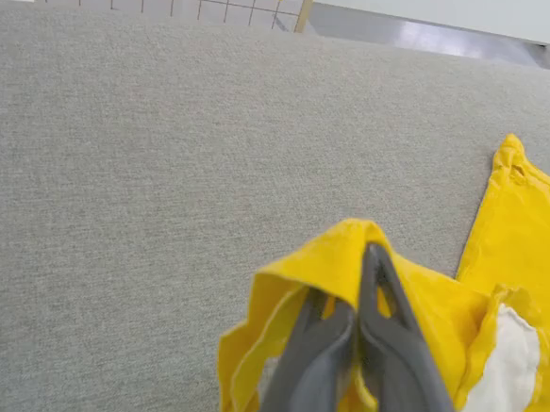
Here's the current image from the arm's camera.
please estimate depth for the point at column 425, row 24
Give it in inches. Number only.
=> 51.9
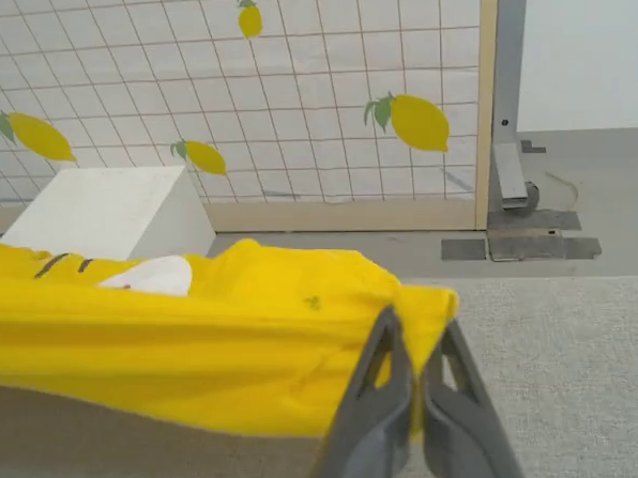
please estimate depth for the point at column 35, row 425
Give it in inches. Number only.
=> 10.8
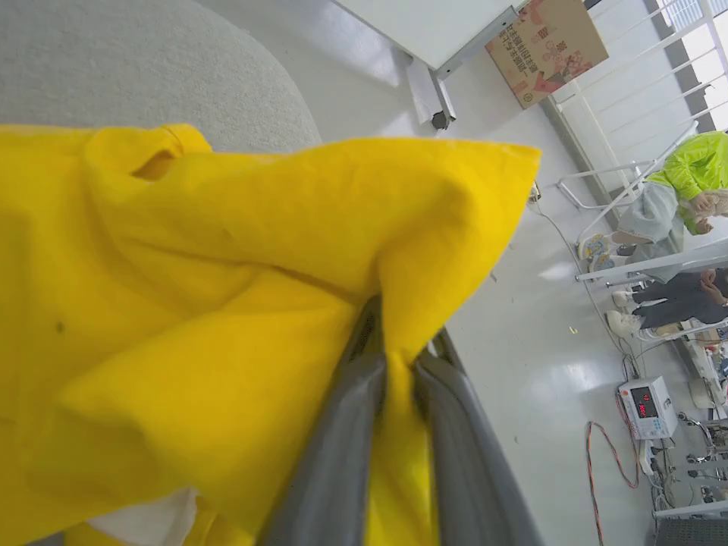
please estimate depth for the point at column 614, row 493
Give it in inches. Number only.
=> 57.0
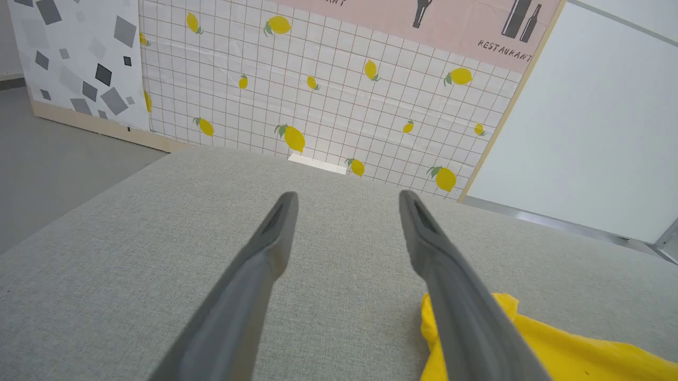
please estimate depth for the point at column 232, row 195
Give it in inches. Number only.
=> 13.4
